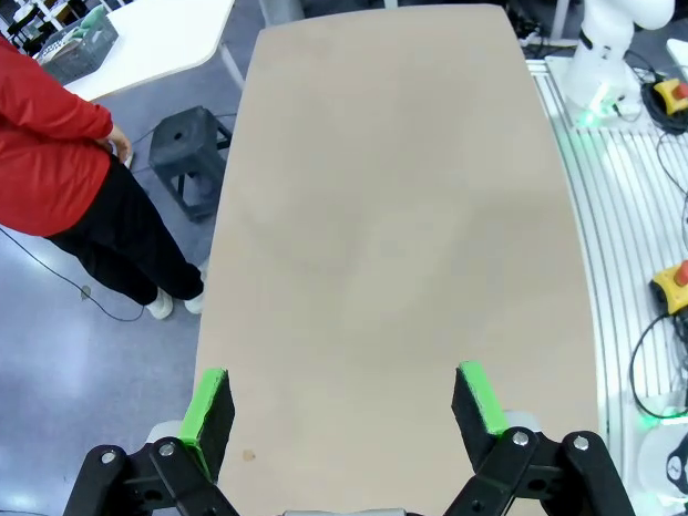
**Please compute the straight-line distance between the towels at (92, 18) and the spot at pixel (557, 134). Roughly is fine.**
145 cm

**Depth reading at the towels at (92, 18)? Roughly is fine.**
99 cm

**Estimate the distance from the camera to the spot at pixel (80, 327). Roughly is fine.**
173 cm

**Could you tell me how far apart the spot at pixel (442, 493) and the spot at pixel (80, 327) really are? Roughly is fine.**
196 cm

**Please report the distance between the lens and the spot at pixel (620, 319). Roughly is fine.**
61 cm

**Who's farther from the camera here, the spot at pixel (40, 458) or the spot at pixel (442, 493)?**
The spot at pixel (40, 458)

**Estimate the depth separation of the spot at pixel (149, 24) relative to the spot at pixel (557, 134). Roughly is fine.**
29 cm

